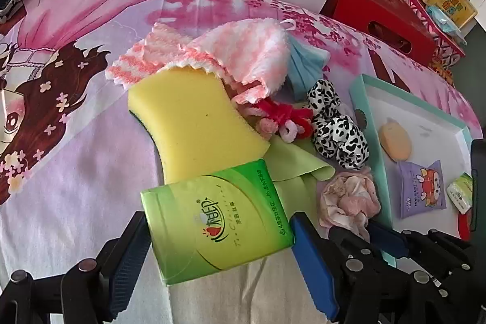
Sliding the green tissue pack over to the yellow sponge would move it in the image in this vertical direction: up.
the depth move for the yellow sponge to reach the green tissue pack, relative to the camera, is closer
